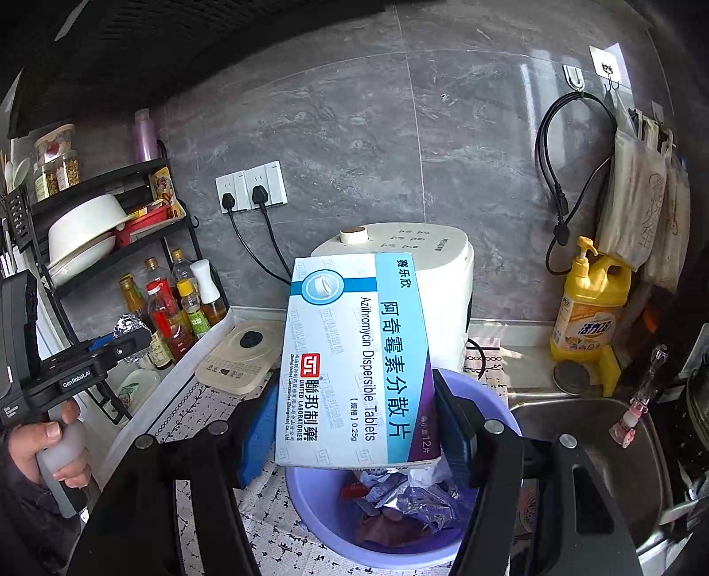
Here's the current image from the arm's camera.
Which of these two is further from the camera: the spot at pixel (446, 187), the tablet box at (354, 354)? The spot at pixel (446, 187)
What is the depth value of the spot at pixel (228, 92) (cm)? Roughly 39.4 cm
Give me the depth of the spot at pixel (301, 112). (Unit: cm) Roughly 39.6 cm
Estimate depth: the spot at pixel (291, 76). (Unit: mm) Roughly 359 mm
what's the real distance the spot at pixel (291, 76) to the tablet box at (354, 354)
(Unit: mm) Roughly 516 mm
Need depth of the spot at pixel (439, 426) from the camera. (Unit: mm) Roughly 90 mm
